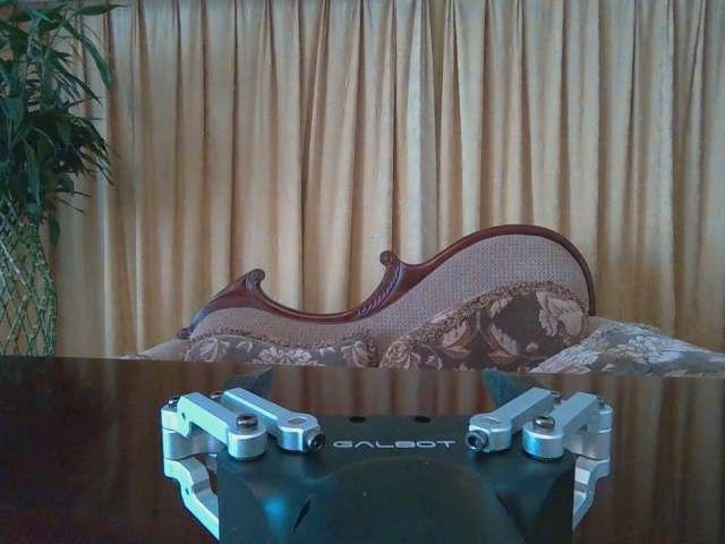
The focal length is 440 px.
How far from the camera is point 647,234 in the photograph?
225.4 centimetres

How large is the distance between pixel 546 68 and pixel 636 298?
1.271m

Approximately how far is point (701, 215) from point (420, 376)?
2374 millimetres

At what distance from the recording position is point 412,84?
2.285 metres

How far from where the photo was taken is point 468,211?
7.618ft

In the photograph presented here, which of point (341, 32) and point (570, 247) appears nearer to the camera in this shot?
point (570, 247)

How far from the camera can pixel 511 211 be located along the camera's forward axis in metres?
2.319

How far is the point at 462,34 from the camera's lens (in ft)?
7.459

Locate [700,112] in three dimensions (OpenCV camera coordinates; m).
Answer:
(1.714, -0.812, 2.203)

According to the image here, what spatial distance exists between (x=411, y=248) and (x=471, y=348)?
2.922 ft

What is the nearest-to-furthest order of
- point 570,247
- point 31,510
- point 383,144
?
point 31,510 → point 570,247 → point 383,144

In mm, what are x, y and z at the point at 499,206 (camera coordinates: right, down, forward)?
(740, -358, 2327)

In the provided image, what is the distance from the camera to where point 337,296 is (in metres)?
2.401

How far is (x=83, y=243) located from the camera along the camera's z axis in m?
2.507

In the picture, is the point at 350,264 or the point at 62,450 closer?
the point at 62,450

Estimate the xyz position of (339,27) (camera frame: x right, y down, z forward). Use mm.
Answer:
(-99, -1308, 2331)

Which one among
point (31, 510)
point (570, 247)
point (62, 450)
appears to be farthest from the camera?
point (570, 247)

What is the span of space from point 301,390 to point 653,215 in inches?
92.66

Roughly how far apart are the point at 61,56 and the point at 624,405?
8.135ft

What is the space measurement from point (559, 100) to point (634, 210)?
0.686 meters

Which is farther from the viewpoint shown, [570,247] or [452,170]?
[452,170]

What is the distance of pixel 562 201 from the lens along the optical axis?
2.281 metres

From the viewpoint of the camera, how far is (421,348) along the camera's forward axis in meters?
1.537
